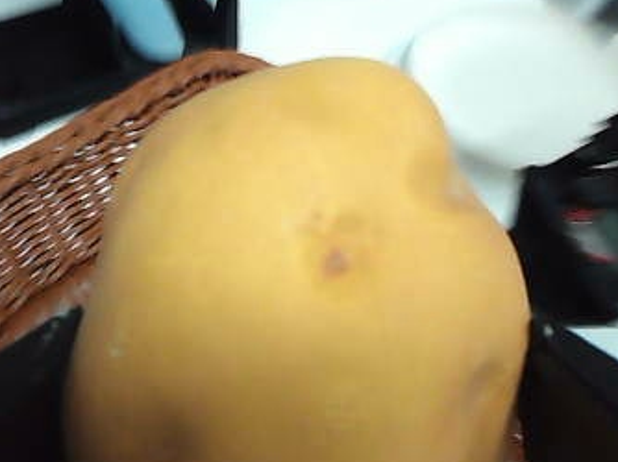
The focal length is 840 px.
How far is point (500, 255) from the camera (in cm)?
11.0
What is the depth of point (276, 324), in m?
0.092
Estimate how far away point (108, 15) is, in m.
0.595
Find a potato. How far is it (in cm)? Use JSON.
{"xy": [295, 376], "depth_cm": 9.1}
